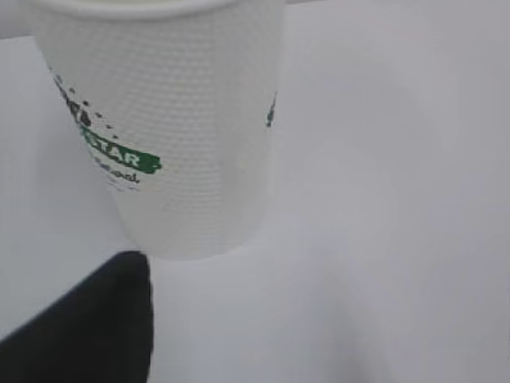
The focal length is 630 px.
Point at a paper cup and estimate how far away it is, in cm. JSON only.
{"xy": [159, 61], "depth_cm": 16.9}
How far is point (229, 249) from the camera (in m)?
0.24
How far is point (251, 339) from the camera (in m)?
0.21
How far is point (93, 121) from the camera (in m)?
0.19
